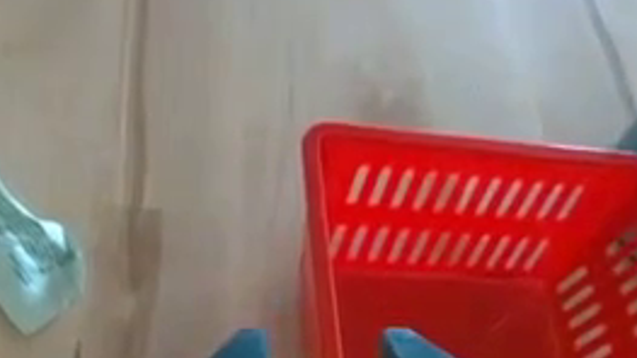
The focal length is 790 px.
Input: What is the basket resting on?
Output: A pale wooden surface
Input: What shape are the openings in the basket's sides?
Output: Narrow, elongated slots
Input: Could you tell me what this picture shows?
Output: A red plastic basket with slotted sides sits on a pale wooden surface, with a shiny, pale greenish object at the left edge and two blue gripper tips at the bottom.
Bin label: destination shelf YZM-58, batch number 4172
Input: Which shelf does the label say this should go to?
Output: It should go to shelf YZM-58.
Input: Given 6 inches, is the point at (572, 32) nearer the camera than that?
Output: no
